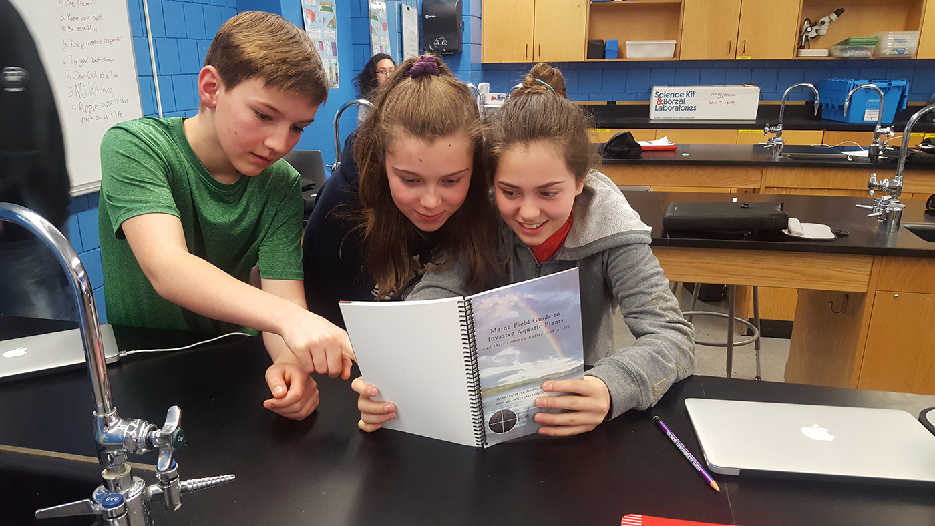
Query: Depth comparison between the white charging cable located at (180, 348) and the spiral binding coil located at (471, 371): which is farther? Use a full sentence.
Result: Seen from the camera, of the white charging cable located at (180, 348) and the spiral binding coil located at (471, 371) the further one is the white charging cable.
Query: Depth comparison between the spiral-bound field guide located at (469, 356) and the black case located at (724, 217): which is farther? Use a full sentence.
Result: Seen from the camera, of the spiral-bound field guide located at (469, 356) and the black case located at (724, 217) the further one is the black case.
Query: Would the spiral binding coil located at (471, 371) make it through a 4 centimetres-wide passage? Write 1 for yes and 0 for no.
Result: 1
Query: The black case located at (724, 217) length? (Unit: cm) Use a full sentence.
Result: The physical length of the black case located at (724, 217) comes to roughly 39.3 centimetres.
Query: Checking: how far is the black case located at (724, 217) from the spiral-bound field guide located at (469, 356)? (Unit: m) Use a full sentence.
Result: The straight-line distance between the black case located at (724, 217) and the spiral-bound field guide located at (469, 356) is 1.559 metres.
